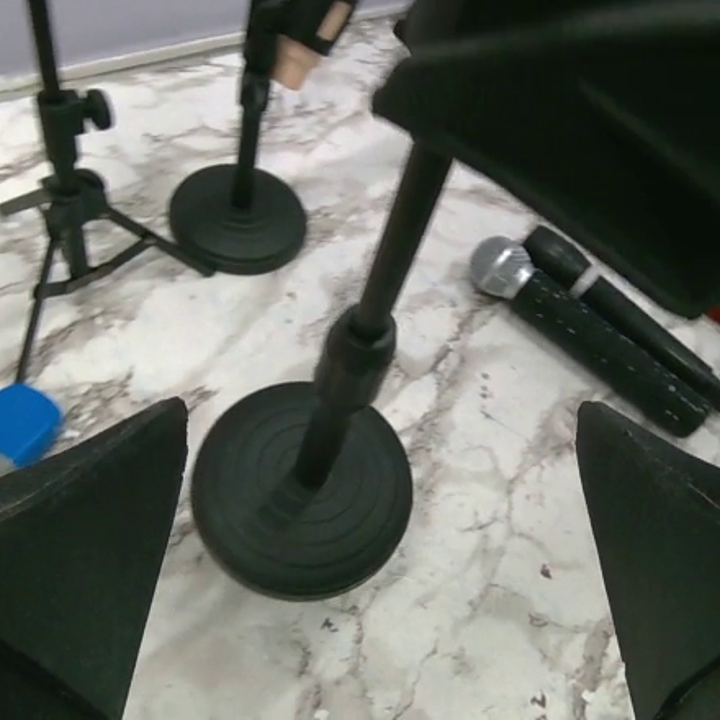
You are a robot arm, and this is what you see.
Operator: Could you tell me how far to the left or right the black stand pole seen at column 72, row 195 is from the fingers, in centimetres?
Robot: 19.5 centimetres left
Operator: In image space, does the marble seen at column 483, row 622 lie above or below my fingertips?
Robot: Below
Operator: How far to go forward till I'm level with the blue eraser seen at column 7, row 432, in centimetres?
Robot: 10.9 centimetres
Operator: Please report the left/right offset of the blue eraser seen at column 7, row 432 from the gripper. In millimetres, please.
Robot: 224 millimetres left
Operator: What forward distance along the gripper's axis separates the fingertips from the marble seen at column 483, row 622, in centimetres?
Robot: 3.8 centimetres
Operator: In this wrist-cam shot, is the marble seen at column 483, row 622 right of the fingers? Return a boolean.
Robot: True
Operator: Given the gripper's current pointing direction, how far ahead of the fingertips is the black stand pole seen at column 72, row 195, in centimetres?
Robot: 22.7 centimetres
